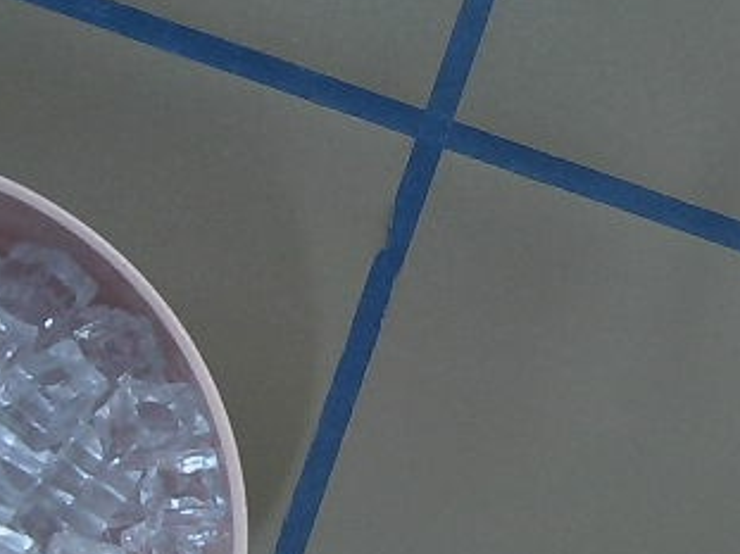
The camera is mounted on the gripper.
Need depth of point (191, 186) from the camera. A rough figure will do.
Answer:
38 centimetres.
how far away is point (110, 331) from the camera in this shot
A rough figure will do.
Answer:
33 centimetres.
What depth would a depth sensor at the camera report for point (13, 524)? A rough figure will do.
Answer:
32 centimetres.
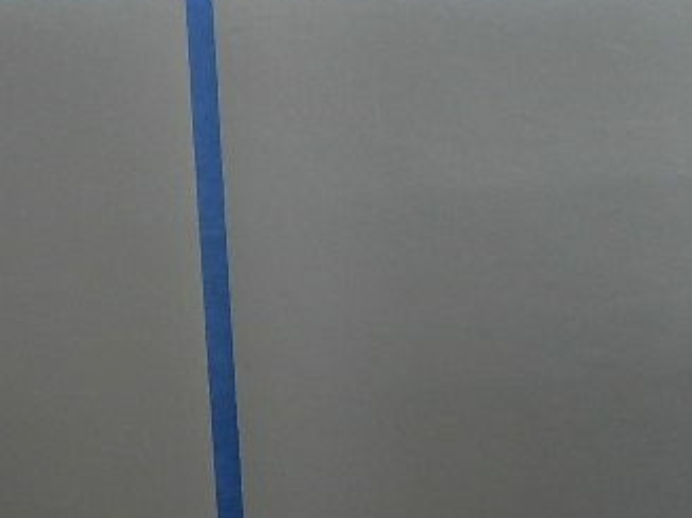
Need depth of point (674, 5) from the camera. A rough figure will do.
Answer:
37 centimetres.
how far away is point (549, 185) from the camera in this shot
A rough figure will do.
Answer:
37 centimetres.
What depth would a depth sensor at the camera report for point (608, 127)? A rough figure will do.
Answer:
37 centimetres.
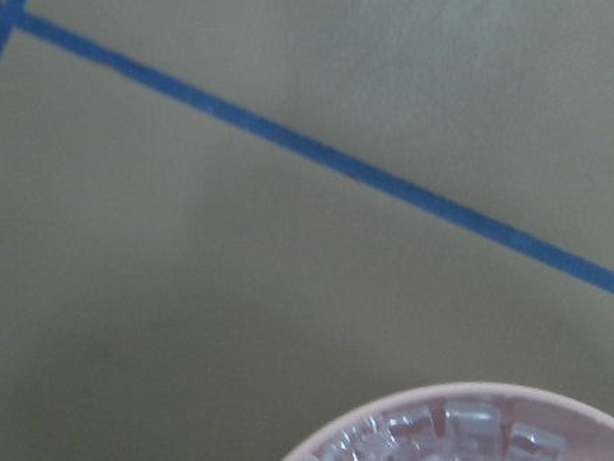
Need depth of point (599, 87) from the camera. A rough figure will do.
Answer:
34 centimetres.
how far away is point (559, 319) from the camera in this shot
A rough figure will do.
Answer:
33 centimetres.
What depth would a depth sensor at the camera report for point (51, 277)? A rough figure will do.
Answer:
32 centimetres.
